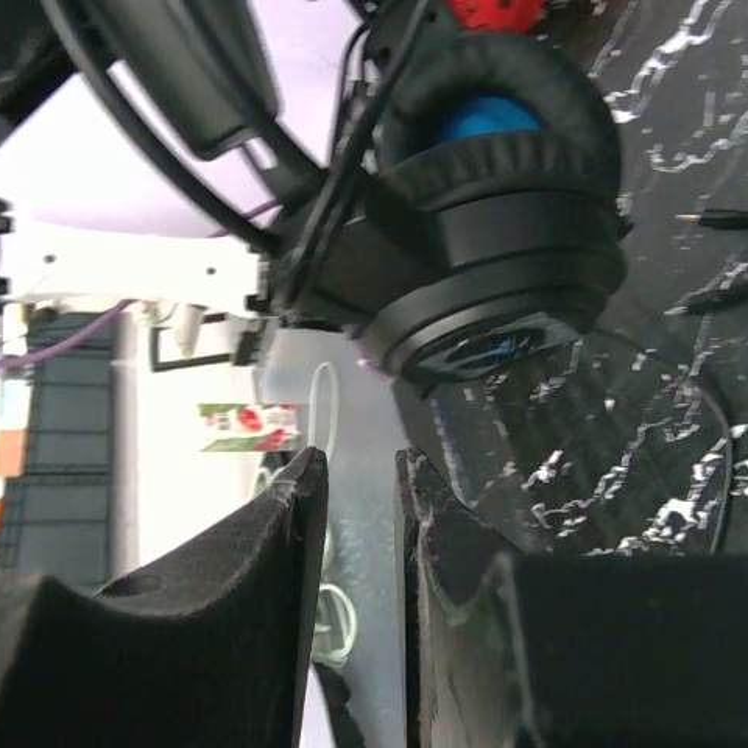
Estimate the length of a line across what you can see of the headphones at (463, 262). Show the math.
Actual size ≈ 13.2 cm
Edges: (401, 378), (572, 63)
Apparent size = √((572 - 401)² + (378 - 63)²) = 358 px
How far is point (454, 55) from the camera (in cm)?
25.7
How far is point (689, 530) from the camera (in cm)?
32.9
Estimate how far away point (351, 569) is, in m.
0.731
